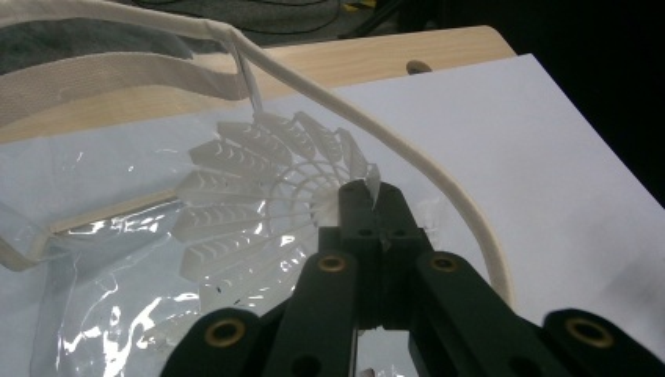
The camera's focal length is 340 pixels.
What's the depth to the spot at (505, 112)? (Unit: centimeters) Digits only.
52.7
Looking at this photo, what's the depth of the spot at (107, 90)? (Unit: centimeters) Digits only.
21.6
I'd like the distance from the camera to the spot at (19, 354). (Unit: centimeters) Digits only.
24.7
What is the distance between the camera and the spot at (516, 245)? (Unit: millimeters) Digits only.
415
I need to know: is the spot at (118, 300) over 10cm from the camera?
yes
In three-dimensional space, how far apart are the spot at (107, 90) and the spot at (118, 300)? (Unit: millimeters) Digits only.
169
